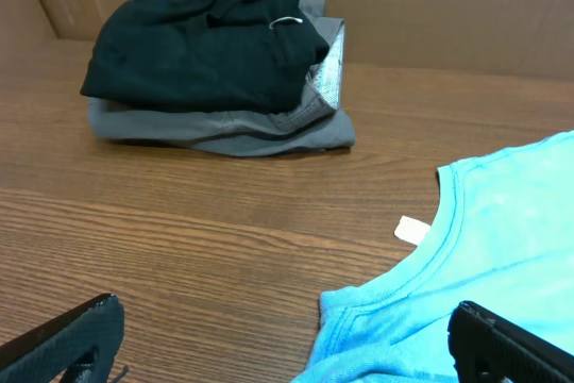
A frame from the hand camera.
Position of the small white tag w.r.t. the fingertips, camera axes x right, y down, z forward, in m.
(0.101, -0.003, 0.187)
